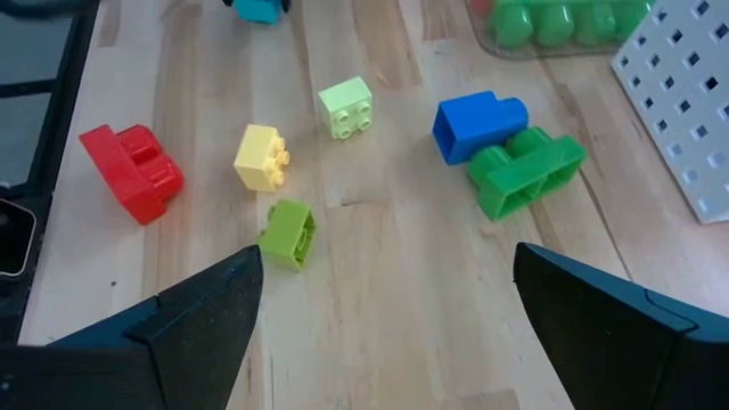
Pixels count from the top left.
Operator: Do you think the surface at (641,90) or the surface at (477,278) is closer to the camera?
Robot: the surface at (477,278)
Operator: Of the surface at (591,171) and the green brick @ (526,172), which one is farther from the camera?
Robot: the surface at (591,171)
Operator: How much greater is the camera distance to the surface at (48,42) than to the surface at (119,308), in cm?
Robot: 10.1 centimeters
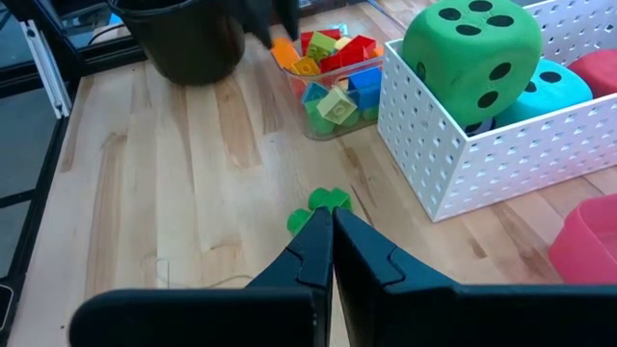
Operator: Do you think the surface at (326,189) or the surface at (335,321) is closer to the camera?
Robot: the surface at (335,321)
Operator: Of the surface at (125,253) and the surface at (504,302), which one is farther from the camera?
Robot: the surface at (125,253)
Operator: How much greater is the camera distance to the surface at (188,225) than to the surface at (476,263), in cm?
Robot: 6.0 centimeters
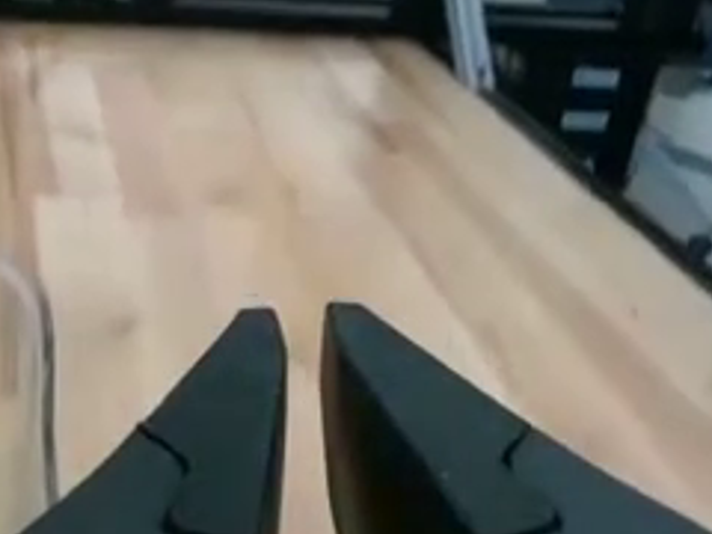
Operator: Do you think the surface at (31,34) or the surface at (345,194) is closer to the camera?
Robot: the surface at (345,194)
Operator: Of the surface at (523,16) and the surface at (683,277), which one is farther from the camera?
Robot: the surface at (523,16)
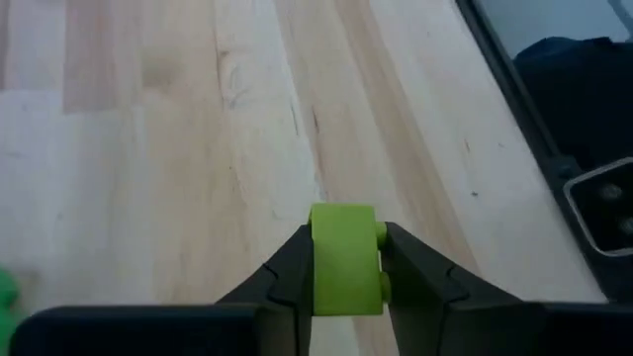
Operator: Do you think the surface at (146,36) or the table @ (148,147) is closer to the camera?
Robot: the table @ (148,147)
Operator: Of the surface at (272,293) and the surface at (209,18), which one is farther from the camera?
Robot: the surface at (209,18)
